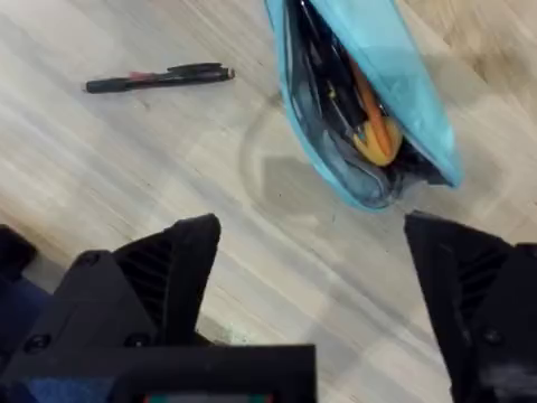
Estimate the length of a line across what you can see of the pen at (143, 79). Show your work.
Physical size ≈ 13.3 cm
Edges: (85, 85), (233, 70)
Size in pixels = √((233 − 85)² + (85 − 70)²) = 149 px
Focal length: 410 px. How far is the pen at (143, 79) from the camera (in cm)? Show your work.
Distance = focal length × physical size / size in pixels = 410 × 13.3 / 149 = 36.6 cm
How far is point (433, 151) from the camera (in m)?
0.28
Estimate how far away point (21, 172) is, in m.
0.40
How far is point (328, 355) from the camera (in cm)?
45.1
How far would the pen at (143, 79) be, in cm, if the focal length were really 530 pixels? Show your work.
Distance = focal length × physical size / size in pixels = 530 × 13.3 / 149 = 47.3 cm
